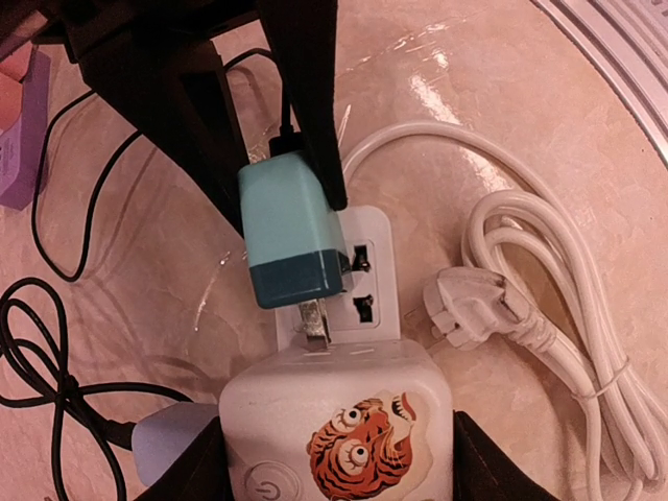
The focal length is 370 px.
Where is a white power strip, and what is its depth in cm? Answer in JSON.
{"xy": [370, 261], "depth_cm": 14.0}
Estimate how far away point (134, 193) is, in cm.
20.1
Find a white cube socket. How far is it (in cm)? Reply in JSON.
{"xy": [334, 419], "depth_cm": 7.6}
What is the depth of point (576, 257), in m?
0.13
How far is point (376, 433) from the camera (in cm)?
7.5
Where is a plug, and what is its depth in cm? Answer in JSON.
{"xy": [292, 224], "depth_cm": 10.4}
